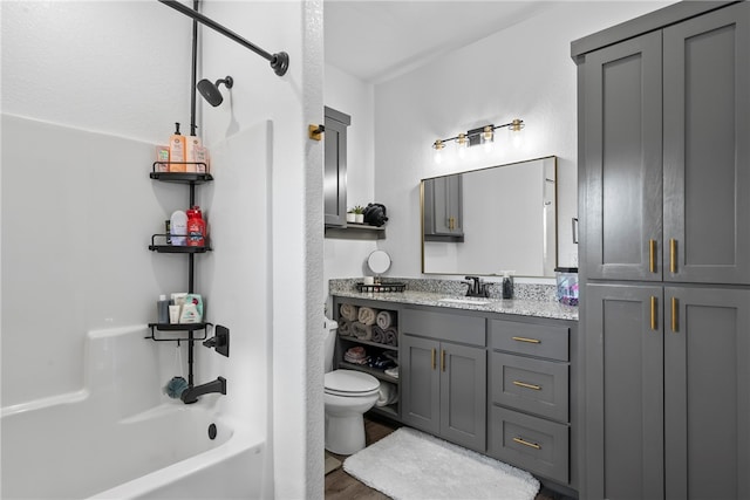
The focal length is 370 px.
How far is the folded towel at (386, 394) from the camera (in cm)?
265.8
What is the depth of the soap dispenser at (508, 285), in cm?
255.3
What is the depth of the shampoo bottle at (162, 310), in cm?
166.3
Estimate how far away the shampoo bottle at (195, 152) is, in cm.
167.0
